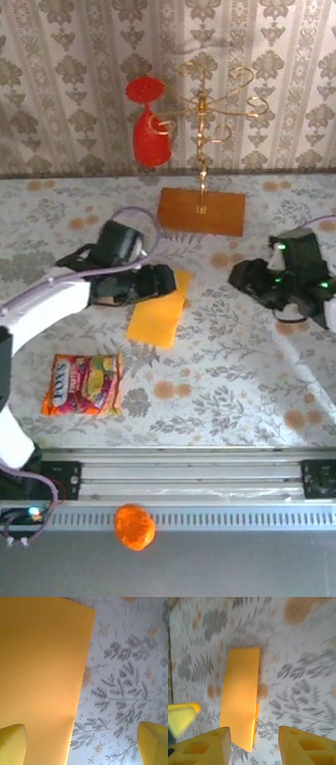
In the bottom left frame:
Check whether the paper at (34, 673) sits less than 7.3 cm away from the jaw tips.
No
